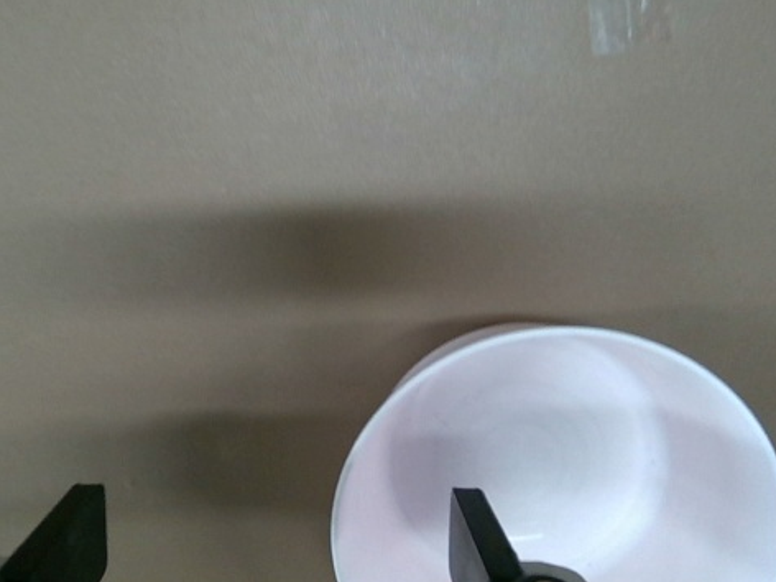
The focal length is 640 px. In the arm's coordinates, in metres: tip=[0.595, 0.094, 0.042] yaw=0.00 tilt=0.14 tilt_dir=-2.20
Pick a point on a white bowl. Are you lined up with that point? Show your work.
White bowl: at (627, 471)
Spot straight below the gripper: (301, 417)
Gap right in the picture ≈ 0.108 m
Gap up in the picture ≈ -0.016 m
Picture right, in the arm's axes = (cos(yaw), sin(yaw)) = (cos(0.00), sin(0.00)) = (1.000, 0.000)
Picture up, in the arm's axes = (-sin(yaw), cos(yaw)) = (0.000, 1.000)
Move = gap right · picture right + gap up · picture up = 0.108 · (1.000, 0.000) + (-0.016) · (0.000, 1.000) = (0.108, -0.016) m
Goal = tip + move = (0.595, 0.094) + (0.108, -0.016) = (0.703, 0.078) m
Length of the move = √(0.108² + (-0.016)²) = 0.109 m
Lined up (within 0.02 m)? 0.109 ≥ 0.02, so no
